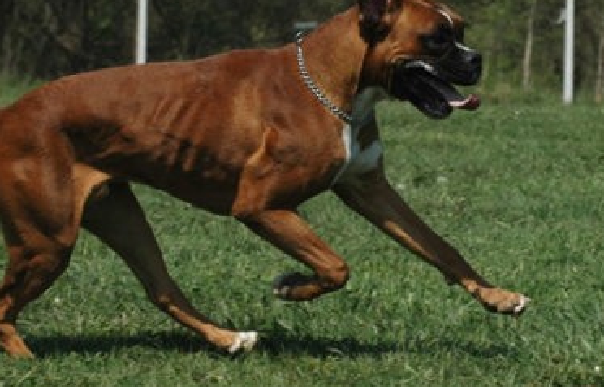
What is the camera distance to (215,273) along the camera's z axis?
8.58m

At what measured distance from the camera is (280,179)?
6.56 m

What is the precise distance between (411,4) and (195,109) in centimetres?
87

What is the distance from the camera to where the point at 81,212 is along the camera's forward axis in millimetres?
6680

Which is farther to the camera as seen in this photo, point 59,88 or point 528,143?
point 528,143

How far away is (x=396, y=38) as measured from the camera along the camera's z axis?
21.8ft

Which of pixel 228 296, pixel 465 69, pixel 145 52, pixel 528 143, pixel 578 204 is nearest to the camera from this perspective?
pixel 465 69

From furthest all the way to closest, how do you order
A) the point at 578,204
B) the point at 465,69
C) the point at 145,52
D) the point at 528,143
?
1. the point at 145,52
2. the point at 528,143
3. the point at 578,204
4. the point at 465,69

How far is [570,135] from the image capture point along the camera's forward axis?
55.9 feet

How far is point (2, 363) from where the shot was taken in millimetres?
6528

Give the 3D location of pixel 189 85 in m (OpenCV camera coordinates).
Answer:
(-0.41, -0.40, 6.74)

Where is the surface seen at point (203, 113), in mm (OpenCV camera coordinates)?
(-357, -292, 6673)

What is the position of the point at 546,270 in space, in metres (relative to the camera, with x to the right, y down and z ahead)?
(1.18, 0.37, 8.83)

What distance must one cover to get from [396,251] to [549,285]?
1.44 meters

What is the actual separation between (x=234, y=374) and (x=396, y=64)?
127 cm

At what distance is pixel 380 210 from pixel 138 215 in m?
0.96

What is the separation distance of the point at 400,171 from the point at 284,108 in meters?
7.44

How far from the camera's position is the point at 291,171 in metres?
6.54

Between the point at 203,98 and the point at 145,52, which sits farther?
the point at 145,52

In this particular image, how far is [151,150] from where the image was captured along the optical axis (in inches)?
263

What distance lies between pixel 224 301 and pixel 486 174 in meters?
6.01

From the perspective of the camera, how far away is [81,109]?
21.7ft
